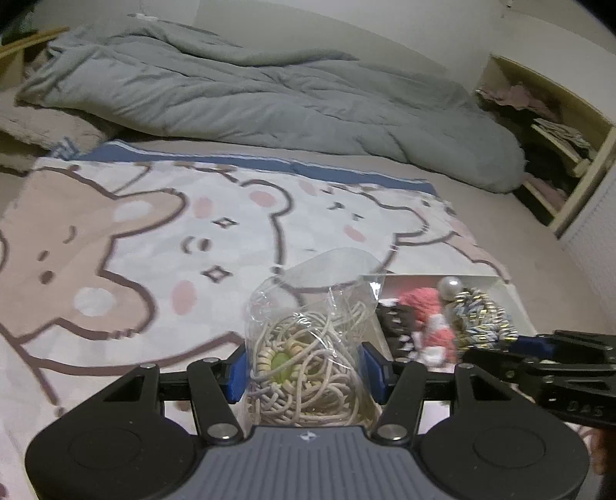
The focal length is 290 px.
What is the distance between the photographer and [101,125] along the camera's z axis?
18.95 inches

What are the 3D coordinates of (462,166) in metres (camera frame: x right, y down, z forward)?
(0.554, -0.414, 0.867)

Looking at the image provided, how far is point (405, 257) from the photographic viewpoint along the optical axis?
49.1 centimetres

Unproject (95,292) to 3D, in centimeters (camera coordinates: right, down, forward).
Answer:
(-26.2, 1.4, 28.6)

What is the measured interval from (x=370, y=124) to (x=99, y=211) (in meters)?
0.72

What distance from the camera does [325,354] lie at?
0.422 ft

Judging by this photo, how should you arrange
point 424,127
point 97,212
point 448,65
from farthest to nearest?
point 448,65 → point 424,127 → point 97,212

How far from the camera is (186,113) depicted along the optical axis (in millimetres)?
548

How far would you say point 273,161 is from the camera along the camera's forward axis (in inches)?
23.46

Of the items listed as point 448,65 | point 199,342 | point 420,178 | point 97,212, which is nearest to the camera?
point 199,342

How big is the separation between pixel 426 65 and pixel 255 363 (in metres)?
1.50

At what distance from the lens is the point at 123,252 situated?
1.106 feet

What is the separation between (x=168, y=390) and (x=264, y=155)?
2.054 ft

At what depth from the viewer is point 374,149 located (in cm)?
77.1

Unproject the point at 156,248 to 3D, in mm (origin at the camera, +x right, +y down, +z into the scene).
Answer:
(-207, -46, 356)

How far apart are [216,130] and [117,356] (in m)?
0.56

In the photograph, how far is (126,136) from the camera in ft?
1.82

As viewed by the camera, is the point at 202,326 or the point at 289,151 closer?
the point at 202,326

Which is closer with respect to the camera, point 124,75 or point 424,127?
point 124,75

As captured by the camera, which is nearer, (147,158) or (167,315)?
(167,315)

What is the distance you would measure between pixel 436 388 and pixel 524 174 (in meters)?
1.40

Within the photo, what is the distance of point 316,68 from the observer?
818 millimetres

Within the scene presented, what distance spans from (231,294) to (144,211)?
21.0cm
